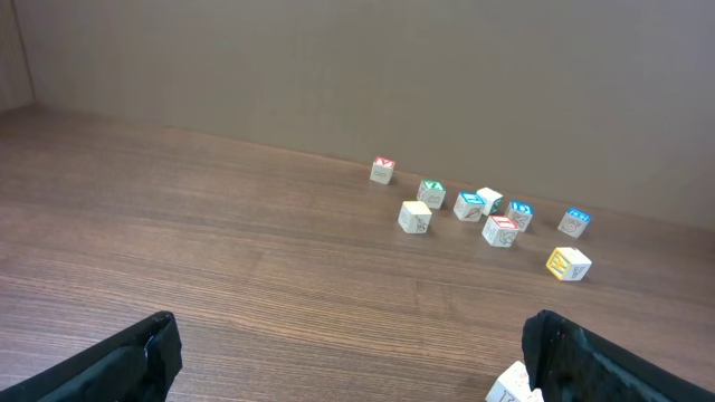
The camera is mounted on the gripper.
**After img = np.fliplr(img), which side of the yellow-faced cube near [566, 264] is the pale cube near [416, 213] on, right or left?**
right

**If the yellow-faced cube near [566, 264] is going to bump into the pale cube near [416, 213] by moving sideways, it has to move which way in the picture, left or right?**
left

